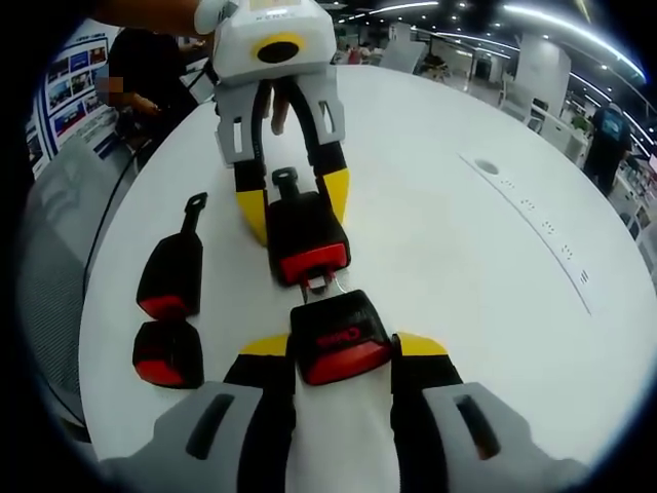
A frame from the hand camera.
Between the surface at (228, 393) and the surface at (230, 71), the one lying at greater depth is the surface at (230, 71).
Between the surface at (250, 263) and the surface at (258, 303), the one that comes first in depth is the surface at (258, 303).
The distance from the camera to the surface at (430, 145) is 286mm.
